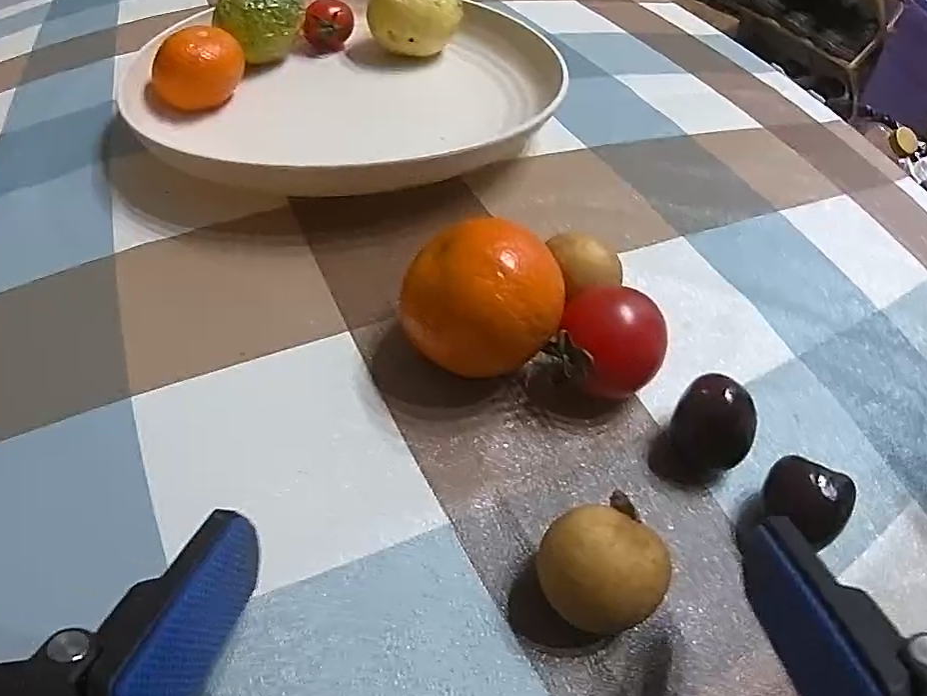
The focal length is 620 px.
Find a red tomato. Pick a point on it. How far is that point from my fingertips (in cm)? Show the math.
Where the fingertips would meet: at (495, 503), depth ~ 13.1 cm
Red tomato: at (614, 341), depth ~ 15.3 cm
Forward = object depth - fingertip depth = 15.3 - 13.1 = 2.2 cm
Right of the fingertips ~ 3.0 cm
Down from the fingertips ~ -3.5 cm
Straight-line distance = sqrt(forward**2 + right**2 + down**2) = sqrt(2.2**2 + 3.0**2 + (-3.5)**2) = 5.1 cm
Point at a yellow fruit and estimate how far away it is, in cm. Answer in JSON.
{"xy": [415, 11], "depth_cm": 26.2}
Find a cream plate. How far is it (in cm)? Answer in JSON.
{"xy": [494, 116], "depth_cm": 26.2}
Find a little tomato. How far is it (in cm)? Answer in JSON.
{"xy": [327, 24], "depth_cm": 27.6}
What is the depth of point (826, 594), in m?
0.080
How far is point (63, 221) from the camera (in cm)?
18.8
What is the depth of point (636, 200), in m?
0.241
